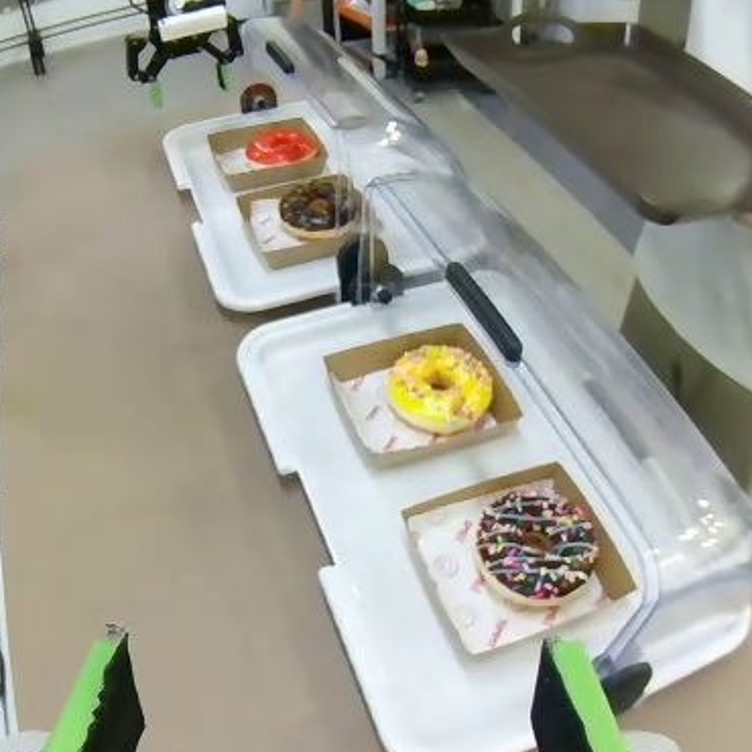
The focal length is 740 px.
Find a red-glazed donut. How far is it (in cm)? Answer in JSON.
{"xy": [279, 147], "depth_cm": 93.2}
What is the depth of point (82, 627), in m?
0.56
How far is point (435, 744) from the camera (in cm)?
46.7
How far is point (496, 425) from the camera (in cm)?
61.1
